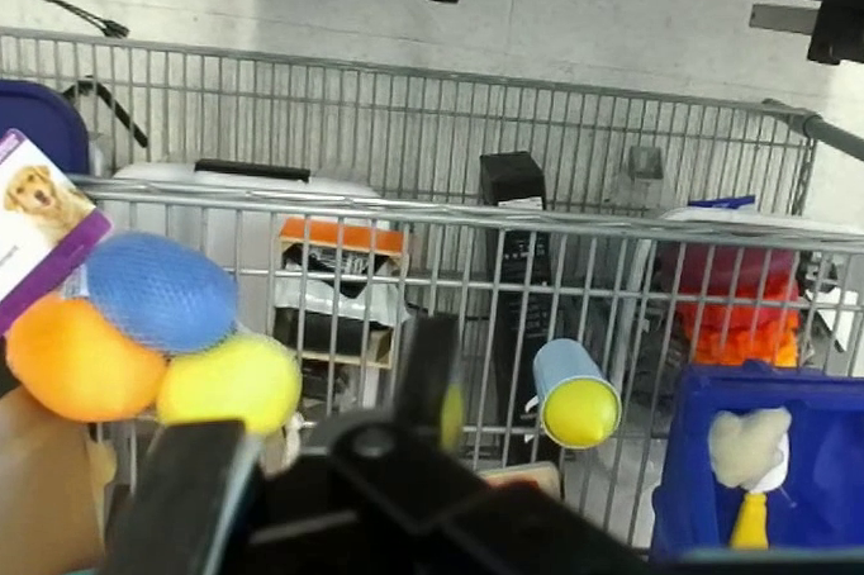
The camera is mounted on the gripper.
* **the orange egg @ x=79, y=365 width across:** 5.7 centimeters
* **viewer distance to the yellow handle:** 66.0 centimeters
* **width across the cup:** 4.5 centimeters
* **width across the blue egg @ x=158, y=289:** 5.8 centimeters
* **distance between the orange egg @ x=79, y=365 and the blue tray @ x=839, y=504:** 48.0 centimeters
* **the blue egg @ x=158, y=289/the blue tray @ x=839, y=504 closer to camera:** the blue egg
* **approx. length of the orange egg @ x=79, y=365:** 8.4 centimeters
